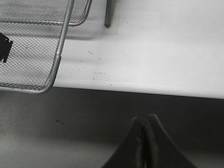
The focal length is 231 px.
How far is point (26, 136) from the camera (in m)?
1.118
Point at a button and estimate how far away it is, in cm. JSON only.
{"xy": [2, 48], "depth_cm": 30.7}
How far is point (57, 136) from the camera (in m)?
1.108
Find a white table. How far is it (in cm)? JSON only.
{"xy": [191, 34], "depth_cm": 41.4}
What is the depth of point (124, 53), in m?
0.408
